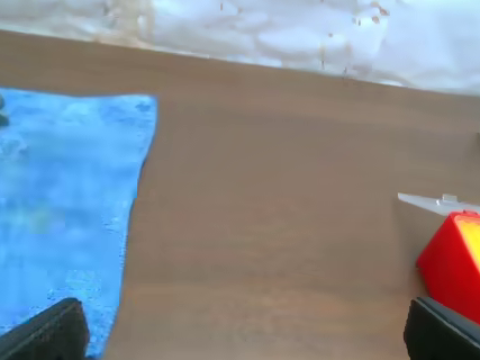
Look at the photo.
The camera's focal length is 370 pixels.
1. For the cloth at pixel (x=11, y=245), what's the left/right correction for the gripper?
175 mm left
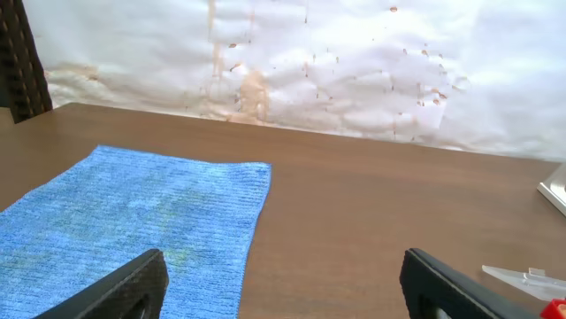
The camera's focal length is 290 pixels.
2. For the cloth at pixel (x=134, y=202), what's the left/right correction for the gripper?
199 mm left
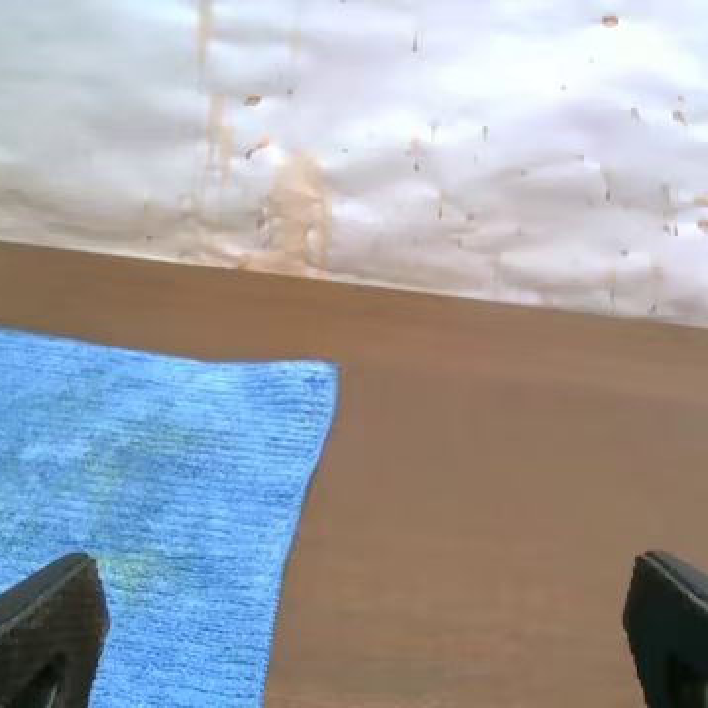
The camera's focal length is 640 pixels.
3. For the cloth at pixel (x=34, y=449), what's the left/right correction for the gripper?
198 mm left
